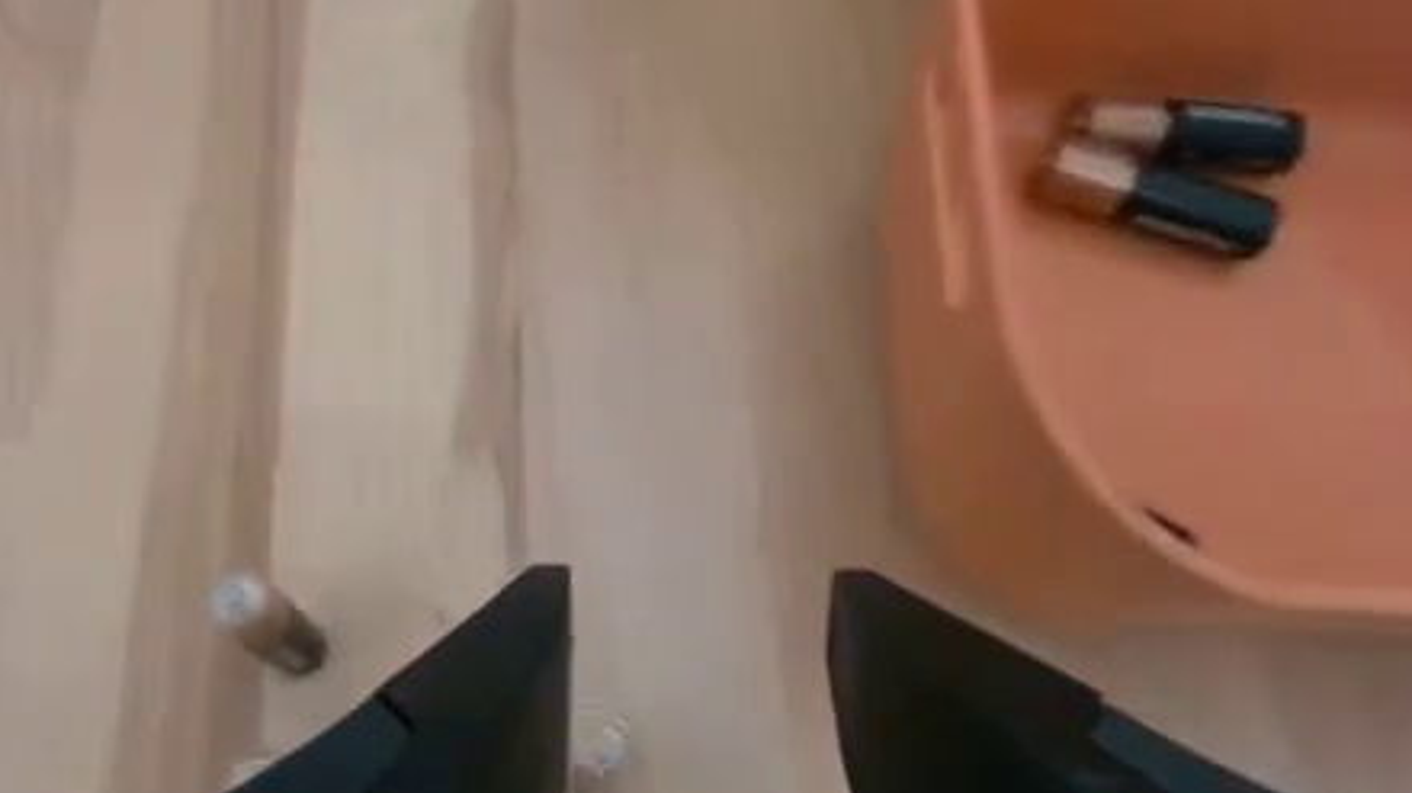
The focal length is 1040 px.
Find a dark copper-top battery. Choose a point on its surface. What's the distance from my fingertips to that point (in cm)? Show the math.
Where the fingertips would meet: pixel (709, 602), depth ≈ 10.9 cm
Dark copper-top battery: pixel (1240, 139), depth ≈ 21.7 cm
Forward = object depth - fingertip depth = 21.7 - 10.9 = 10.8 cm
Right of the fingertips ≈ 12.2 cm
Down from the fingertips ≈ -7.9 cm
Straight-line distance = sqrt(forward^2 + right^2 + down^2) = sqrt(10.8^2 + 12.2^2 + (-7.9)^2) = 18.1 cm
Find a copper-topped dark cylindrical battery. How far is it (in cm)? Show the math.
Position in the image: (1205, 213)
Opposite edges: (1041, 164), (1271, 236)
Apparent size = sqrt((1271 - 1041)^2 + (236 - 164)^2) = 241 px
Physical size ≈ 4.8 cm
Distance = focal length * physical size / apparent size = 1040 * 4.8 / 241 = 20.7 cm
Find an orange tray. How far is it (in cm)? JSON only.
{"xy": [1298, 435], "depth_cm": 20.7}
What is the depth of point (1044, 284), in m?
0.216
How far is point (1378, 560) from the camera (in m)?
0.198
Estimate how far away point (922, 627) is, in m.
0.089
